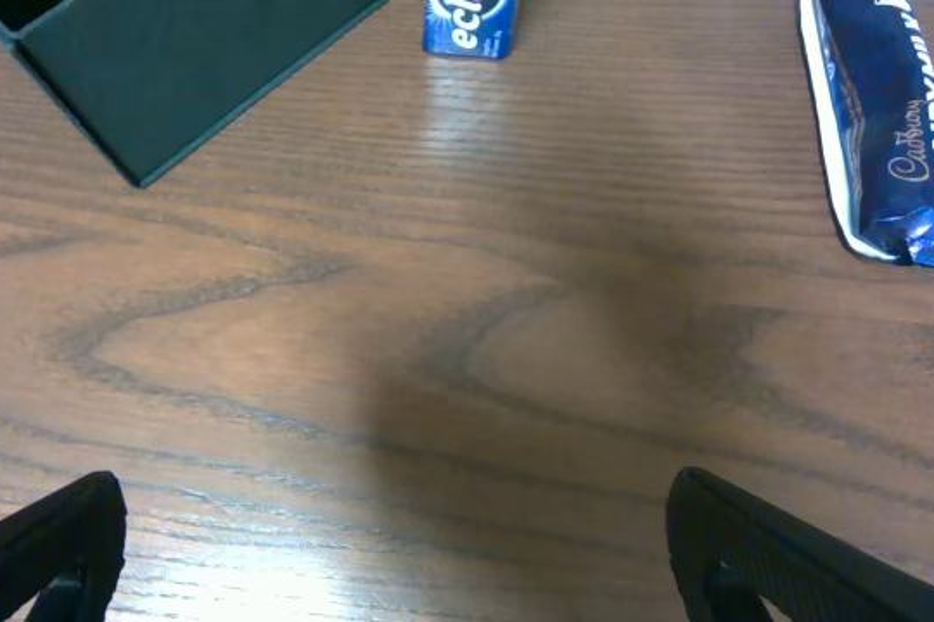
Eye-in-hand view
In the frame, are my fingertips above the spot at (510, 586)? Yes.
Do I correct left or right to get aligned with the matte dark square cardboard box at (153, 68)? left
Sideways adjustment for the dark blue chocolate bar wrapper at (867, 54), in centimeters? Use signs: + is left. -18.3
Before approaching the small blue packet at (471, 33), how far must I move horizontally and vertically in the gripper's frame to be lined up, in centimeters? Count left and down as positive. (-3.4, -7.9)
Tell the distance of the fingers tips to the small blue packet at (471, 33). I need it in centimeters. 20.8
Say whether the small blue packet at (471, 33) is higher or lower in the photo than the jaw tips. Higher.
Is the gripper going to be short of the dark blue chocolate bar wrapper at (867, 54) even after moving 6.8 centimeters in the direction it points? Yes.
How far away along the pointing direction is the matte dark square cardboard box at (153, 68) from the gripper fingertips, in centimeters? 15.1
